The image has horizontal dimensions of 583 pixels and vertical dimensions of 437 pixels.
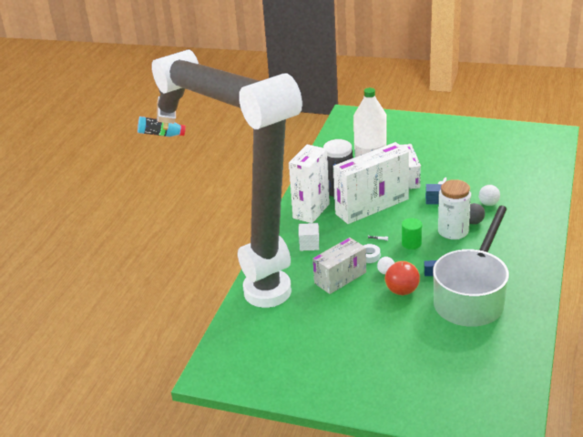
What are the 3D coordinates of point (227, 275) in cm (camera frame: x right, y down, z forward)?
(-26.1, 23.1, 362.6)

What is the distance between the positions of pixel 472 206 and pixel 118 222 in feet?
6.757

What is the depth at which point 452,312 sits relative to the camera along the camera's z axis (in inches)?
80.66

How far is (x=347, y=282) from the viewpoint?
220.5cm

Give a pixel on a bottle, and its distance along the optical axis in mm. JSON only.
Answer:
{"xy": [157, 127], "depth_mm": 2424}

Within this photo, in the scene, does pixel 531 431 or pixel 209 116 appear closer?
pixel 531 431

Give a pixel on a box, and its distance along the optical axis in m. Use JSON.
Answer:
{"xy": [340, 265], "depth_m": 2.157}

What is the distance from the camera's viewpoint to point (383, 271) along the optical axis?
2.209 meters

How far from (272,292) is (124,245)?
1830 mm

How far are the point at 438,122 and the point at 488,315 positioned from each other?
96.2 cm

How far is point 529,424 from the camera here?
5.916ft

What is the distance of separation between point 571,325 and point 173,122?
5.651 ft

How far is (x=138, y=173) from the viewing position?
432.6cm

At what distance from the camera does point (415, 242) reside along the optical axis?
7.521 ft

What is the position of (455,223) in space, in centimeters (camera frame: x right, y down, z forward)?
(42.0, 1.3, 229.3)

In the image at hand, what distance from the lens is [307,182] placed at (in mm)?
2359

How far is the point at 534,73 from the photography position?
16.194 feet

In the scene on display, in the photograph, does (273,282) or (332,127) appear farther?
(332,127)

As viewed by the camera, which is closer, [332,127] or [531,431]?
[531,431]
